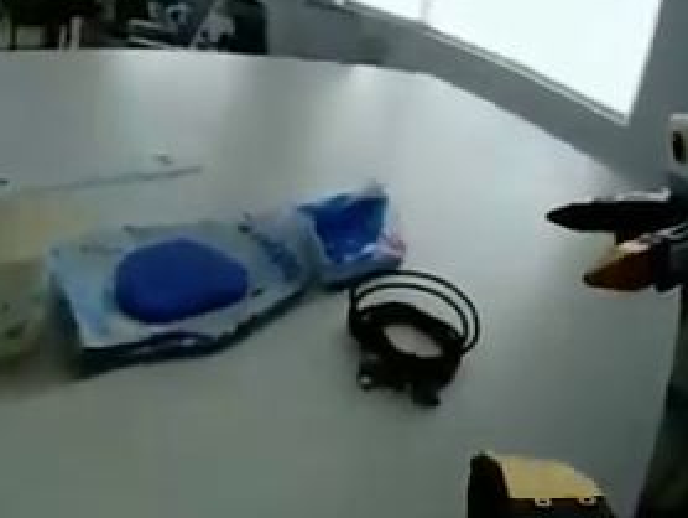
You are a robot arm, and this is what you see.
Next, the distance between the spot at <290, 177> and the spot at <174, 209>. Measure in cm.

I get 17.6 centimetres.

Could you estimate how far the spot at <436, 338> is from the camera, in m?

It's 0.434 metres away.

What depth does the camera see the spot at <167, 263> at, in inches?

Looks like 15.2 inches.

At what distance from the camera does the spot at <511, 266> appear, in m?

The depth is 0.588 metres.

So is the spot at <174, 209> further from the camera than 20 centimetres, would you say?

yep

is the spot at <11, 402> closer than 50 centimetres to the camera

yep

